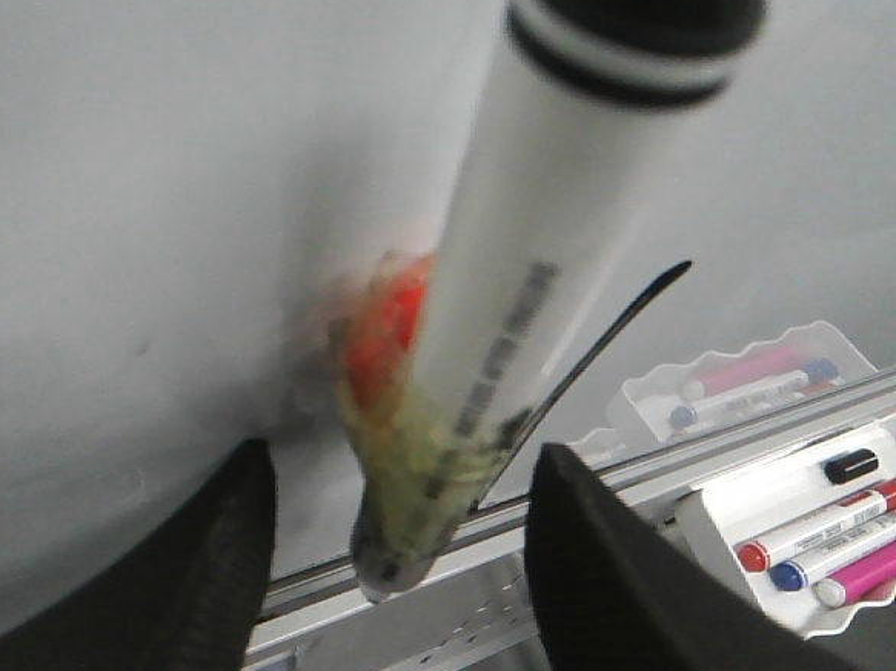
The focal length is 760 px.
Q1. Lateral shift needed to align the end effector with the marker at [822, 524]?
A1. 24.3 centimeters to the right

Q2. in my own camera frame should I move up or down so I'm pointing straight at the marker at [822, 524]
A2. Down

